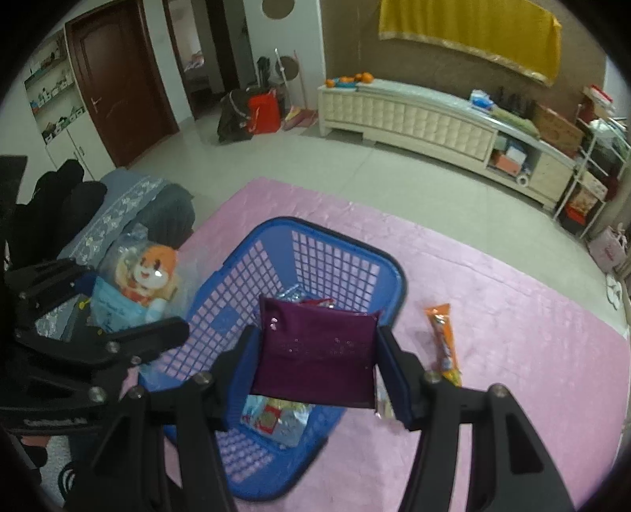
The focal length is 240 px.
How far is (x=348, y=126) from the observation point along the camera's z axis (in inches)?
55.35

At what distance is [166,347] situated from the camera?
0.104 meters

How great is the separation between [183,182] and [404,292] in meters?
1.608

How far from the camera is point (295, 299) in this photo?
31.9 centimetres

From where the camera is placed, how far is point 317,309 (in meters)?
0.120

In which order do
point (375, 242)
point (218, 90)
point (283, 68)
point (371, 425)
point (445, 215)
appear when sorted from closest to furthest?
point (371, 425) < point (375, 242) < point (445, 215) < point (283, 68) < point (218, 90)

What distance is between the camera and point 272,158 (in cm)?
141.2

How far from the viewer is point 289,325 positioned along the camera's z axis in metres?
0.116

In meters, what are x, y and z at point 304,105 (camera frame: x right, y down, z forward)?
(-0.087, -1.237, 1.717)

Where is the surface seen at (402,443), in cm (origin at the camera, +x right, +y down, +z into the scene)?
(10.3, 21.7, 20.6)

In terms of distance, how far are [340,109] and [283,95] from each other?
59.0cm

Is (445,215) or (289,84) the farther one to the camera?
(289,84)

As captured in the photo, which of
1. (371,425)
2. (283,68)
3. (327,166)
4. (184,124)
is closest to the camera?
(371,425)

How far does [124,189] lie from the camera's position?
2.083ft

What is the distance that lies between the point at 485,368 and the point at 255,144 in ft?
5.791

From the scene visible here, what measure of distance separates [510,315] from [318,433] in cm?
34.3

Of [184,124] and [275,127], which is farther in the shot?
[184,124]

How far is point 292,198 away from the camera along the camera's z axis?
482 mm

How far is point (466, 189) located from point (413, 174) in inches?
12.23

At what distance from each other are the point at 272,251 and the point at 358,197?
907mm

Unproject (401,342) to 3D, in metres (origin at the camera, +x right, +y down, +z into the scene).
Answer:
(0.113, 0.112, 0.288)

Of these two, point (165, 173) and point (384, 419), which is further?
point (165, 173)

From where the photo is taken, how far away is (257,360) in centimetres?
10.6
